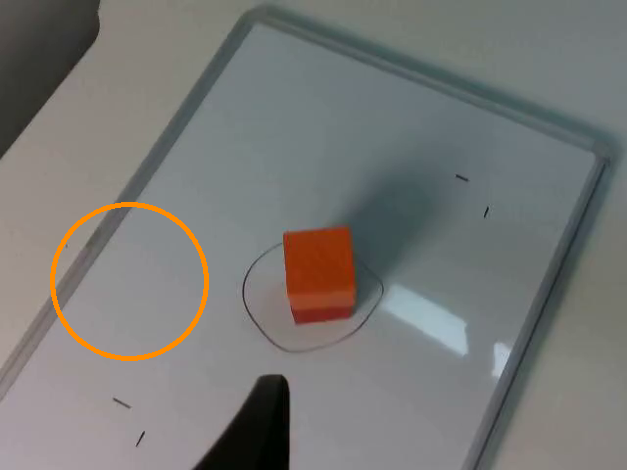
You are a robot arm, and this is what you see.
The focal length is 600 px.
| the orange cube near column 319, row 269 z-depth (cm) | 42.8 |
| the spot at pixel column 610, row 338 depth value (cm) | 50.7 |
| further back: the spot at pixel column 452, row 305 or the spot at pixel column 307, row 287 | spot at pixel column 452, row 305 |
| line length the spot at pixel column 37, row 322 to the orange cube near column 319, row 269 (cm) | 27.6 |
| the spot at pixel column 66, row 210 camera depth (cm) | 57.8 |
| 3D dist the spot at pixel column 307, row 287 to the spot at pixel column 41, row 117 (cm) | 37.1 |
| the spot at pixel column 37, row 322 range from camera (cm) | 53.7 |
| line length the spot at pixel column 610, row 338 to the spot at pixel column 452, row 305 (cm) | 13.2 |
